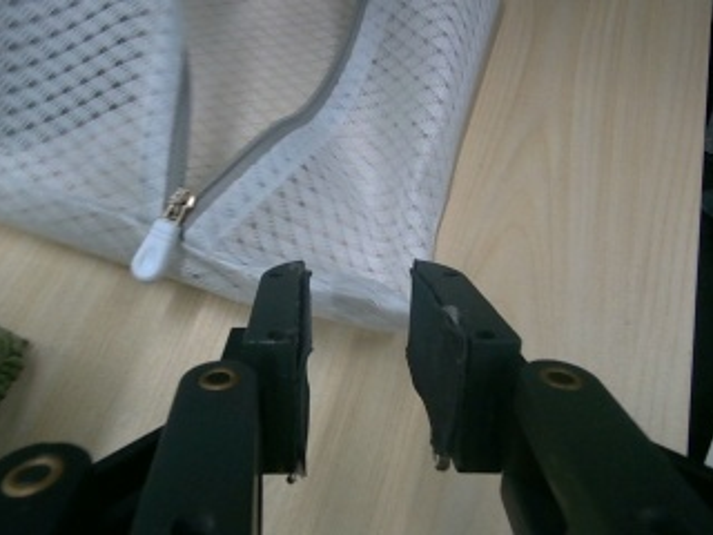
Question: Where along the depth axis is the spot at (61, 342), counting from the camera (cm)? Roughly is fine. Format: JSON
Answer: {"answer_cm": 15}

Question: Do you see a grey zip tape anywhere? Format: JSON
Answer: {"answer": true}

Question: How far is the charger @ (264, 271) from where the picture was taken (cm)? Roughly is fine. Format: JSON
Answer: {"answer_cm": null}

